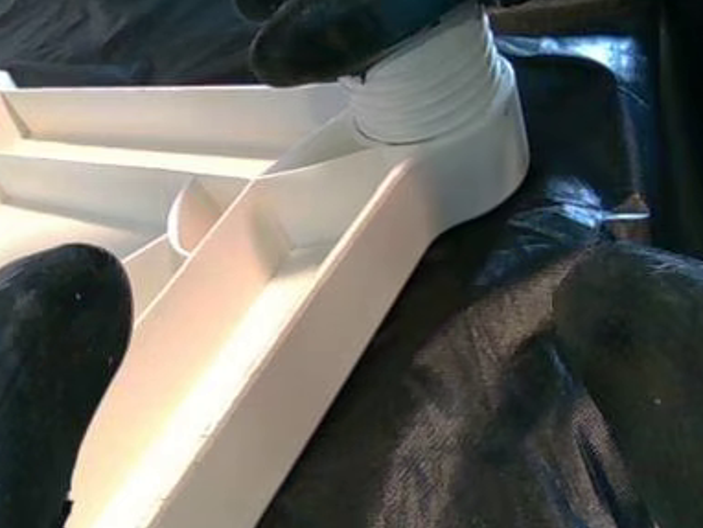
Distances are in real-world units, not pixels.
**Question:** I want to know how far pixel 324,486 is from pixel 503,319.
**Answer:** 68 millimetres

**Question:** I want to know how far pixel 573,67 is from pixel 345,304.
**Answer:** 148 millimetres

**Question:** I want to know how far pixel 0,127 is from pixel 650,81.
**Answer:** 323 millimetres

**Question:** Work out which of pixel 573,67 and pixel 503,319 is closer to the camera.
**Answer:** pixel 503,319

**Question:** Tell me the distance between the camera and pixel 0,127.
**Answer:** 387 millimetres

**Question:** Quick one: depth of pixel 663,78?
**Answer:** 303 millimetres

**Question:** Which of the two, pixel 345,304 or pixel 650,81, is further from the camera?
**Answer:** pixel 650,81

